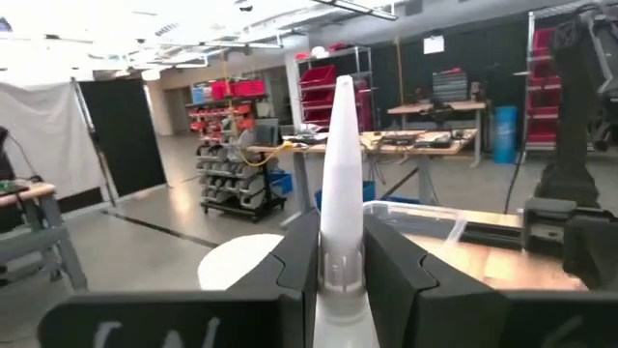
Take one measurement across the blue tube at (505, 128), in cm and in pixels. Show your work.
Physical size ≈ 69.7 cm
Endpoints: (504, 163), (506, 107)
Size in the image = sqrt((506 - 504)^2 + (163 - 107)^2) = 56 px
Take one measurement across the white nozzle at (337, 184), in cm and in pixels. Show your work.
Physical size ≈ 1.1 cm
Endpoints: (323, 184), (361, 184)
Size in the image = 361 - 323 = 38 px
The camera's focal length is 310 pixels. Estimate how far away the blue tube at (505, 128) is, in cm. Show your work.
Depth = focal length * physical size / size in the image = 310 * 69.7 / 56 = 385.8 cm
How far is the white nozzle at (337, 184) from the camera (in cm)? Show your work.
Depth = focal length * physical size / size in the image = 310 * 1.1 / 38 = 9.0 cm
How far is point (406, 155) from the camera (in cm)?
199.5
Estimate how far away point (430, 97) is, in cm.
453.5
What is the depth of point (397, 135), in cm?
238.5
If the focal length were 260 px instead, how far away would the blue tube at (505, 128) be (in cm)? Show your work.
Depth = focal length * physical size / size in the image = 260 * 69.7 / 56 = 323.6 cm
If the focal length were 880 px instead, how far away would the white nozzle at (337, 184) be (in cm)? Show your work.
Depth = focal length * physical size / size in the image = 880 * 1.1 / 38 = 25.5 cm
